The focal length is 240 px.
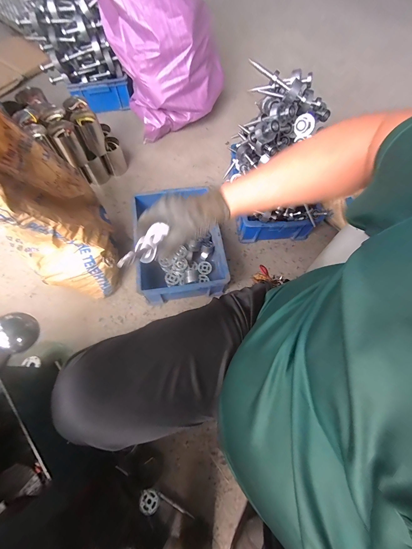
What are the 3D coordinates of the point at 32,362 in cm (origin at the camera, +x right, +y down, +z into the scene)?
(-51.4, 26.2, 70.8)

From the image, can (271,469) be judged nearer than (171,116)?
Yes

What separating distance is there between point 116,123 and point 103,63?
239mm

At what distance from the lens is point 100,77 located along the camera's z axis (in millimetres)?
1130

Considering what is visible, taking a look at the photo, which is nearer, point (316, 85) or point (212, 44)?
point (212, 44)

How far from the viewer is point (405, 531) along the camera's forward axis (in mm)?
163

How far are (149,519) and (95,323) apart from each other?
0.57 meters

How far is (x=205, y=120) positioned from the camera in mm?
1228

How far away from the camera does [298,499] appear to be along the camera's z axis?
234 millimetres

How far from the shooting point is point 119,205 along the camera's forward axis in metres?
1.02

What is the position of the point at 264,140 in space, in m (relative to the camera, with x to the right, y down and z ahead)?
(0.152, -0.344, 0.615)

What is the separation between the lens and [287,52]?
1580 mm

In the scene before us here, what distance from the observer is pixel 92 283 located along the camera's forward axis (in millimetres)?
816

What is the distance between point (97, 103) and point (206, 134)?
56.8 centimetres

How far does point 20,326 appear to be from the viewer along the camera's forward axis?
173 mm

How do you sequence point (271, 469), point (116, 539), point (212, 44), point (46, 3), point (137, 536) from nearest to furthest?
point (271, 469) < point (116, 539) < point (137, 536) < point (46, 3) < point (212, 44)

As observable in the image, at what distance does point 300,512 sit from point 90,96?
1.59m

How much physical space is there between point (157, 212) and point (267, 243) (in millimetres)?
681

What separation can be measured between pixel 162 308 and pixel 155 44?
97.9 centimetres

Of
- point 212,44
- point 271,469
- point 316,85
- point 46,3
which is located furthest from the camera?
point 316,85

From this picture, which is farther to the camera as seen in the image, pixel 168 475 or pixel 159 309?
pixel 159 309

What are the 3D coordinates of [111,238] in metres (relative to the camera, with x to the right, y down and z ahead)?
(-0.324, -0.123, 0.815)

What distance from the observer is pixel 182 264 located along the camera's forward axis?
86.5cm
